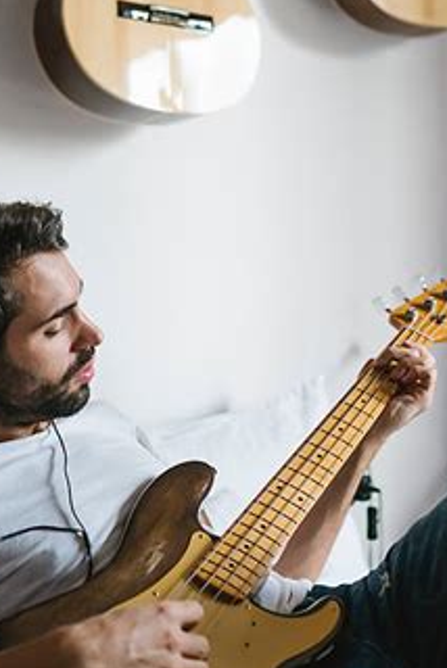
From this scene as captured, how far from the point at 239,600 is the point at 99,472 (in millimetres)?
272

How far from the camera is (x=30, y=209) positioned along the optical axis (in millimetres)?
1418

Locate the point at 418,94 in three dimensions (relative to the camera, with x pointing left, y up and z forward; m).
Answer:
(-0.38, 0.47, 2.59)

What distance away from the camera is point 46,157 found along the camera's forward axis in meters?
2.11

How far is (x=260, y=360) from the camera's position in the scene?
2.37 m

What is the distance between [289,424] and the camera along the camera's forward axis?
7.20 feet

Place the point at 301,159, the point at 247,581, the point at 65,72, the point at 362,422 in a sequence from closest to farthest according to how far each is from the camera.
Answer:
the point at 247,581 < the point at 362,422 < the point at 65,72 < the point at 301,159

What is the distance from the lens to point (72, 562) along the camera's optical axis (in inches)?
52.7

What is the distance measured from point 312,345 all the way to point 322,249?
0.18 meters

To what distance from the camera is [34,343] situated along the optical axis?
141 centimetres

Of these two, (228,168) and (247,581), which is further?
(228,168)

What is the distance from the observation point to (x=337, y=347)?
2465mm

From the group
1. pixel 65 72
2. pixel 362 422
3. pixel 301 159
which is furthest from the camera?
pixel 301 159

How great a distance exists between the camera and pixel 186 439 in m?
2.07

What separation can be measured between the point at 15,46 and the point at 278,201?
582 mm

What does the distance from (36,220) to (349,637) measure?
1.75 ft

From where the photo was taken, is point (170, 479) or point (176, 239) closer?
point (170, 479)

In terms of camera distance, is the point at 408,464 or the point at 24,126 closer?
the point at 24,126

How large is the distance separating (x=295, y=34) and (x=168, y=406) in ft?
2.38

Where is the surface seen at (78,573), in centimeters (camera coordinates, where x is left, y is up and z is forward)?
(14, -24, 134)

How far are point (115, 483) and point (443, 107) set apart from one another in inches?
57.0

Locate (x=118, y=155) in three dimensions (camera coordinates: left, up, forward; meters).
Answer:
(0.18, 0.30, 2.19)

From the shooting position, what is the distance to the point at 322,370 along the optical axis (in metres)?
2.44
